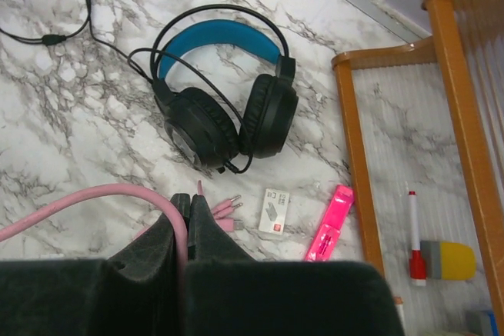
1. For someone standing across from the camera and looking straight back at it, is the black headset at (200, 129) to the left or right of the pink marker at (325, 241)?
Right.
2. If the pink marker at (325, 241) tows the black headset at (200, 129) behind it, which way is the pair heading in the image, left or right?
Right.
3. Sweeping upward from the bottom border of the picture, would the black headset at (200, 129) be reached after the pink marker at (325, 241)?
Yes.
